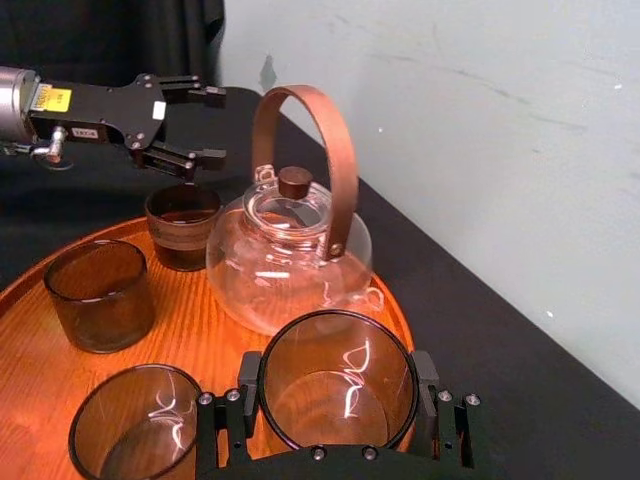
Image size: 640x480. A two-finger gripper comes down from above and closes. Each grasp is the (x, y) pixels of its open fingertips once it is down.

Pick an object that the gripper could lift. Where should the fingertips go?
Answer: [[38, 316], [164, 280]]

